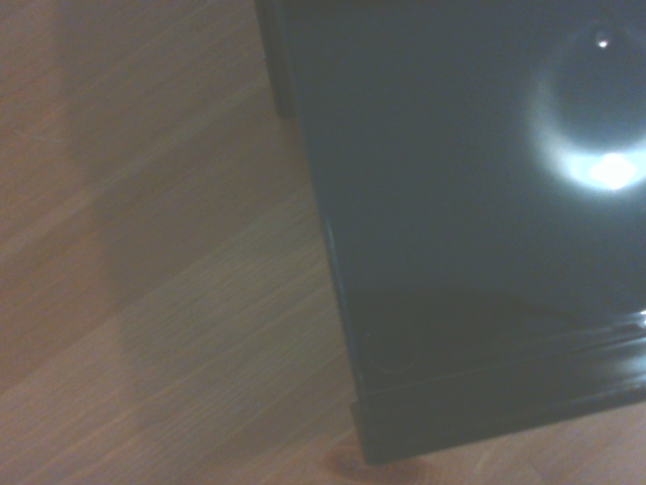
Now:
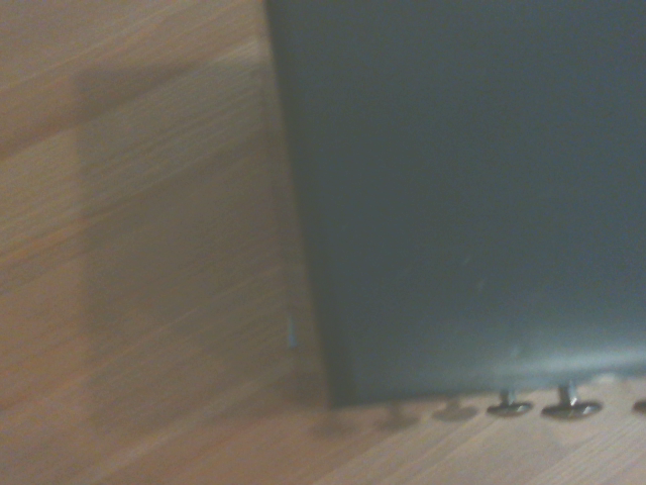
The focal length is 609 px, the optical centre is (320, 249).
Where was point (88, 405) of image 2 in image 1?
[74, 126]
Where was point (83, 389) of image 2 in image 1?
[68, 112]
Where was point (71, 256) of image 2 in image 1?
out of view
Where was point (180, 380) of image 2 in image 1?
[162, 95]
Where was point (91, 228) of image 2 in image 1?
out of view
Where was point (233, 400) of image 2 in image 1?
[217, 110]
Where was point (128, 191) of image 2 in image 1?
out of view
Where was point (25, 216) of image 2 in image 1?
out of view
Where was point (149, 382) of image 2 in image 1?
[132, 100]
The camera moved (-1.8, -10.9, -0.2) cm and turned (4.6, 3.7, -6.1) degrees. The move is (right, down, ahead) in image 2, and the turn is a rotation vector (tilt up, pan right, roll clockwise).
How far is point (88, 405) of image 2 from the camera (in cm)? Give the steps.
In image 1: (74, 126)
Lens distortion: small
With the camera's turn undone = (74, 126) rotated by (-4.6, -3.7, 6.1) degrees = (43, 146)
Shift in y = 146 - 405 = -259 px
Pixels from centre = 146 - 249 = -103 px
Depth = (focal length * move down - pixels from centre * move ahead) / shift = (609 * (-10.9) - (-103) * (-0.2)) / (-259) = (-6638.1 - 20.6) / (-259) = -6658.7 / (-259) = 25.7 cm
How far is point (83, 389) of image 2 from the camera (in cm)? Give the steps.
In image 1: (68, 112)
Lens distortion: small
With the camera's turn undone = (68, 112) rotated by (-4.6, -3.7, 6.1) degrees = (39, 131)
Shift in y = 131 - 389 = -258 px
Pixels from centre = 131 - 249 = -118 px
Depth = (focal length * move down - pixels from centre * move ahead) / shift = (609 * (-10.9) - (-118) * (-0.2)) / (-258) = (-6638.1 - 23.6) / (-258) = -6661.7 / (-258) = 25.8 cm
